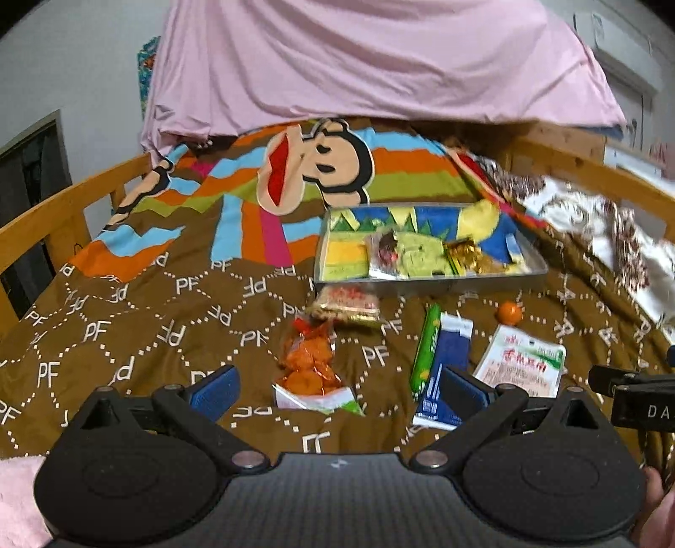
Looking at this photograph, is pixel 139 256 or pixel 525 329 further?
pixel 139 256

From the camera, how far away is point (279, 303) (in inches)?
14.61

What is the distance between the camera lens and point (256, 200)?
1.941 feet

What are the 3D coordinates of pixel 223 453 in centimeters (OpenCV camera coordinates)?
(-2.6, 3.6, 6.0)

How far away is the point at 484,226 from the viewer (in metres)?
0.56

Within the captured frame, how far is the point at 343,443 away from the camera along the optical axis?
20.8 cm

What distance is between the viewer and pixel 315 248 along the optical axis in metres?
0.49

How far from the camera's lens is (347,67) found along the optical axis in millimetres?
731

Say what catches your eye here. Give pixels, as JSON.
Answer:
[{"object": "tray", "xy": [533, 267]}]

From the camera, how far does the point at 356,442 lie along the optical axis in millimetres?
208

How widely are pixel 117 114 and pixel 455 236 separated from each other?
1318mm

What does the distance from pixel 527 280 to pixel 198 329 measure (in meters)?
0.43

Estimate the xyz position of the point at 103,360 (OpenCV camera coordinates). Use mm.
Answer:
(-221, 62, 225)

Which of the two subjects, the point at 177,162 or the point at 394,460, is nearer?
the point at 394,460

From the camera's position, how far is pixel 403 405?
0.26m

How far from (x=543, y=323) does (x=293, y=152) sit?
623 millimetres

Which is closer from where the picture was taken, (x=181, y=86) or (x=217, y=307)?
(x=217, y=307)

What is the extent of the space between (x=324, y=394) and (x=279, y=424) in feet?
0.21
